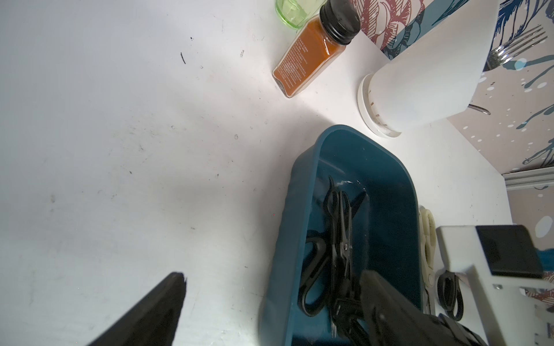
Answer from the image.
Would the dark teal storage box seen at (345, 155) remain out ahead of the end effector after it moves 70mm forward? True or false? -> True
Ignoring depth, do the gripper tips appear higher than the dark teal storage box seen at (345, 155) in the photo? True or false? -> False.
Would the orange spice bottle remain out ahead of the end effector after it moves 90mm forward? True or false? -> True
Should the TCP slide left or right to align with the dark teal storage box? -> Going by the photo, right.
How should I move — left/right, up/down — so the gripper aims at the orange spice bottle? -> Approximately 49mm right and 109mm up.
